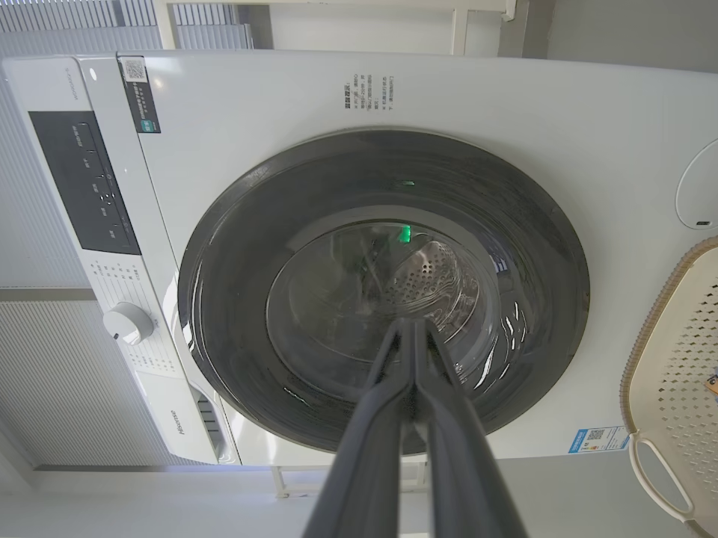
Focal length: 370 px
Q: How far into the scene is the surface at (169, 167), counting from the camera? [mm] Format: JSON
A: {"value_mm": 380}
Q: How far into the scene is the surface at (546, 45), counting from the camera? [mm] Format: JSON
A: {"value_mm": 863}
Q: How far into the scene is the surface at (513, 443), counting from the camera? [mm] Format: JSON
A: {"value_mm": 577}
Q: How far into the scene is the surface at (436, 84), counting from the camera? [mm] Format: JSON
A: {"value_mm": 326}
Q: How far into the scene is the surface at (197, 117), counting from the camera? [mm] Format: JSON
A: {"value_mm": 354}
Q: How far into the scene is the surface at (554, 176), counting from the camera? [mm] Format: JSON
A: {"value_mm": 362}
